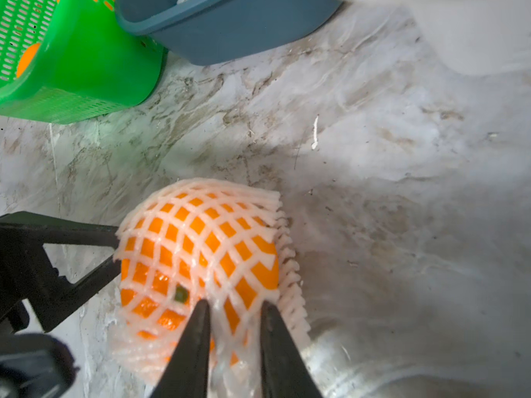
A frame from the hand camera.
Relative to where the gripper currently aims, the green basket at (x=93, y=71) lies 0.109 meters to the left and 0.060 meters up.
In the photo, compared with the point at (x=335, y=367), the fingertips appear higher.
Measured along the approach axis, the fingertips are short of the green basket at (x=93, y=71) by 0.140 meters.
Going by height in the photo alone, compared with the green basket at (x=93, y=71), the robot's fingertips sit lower.
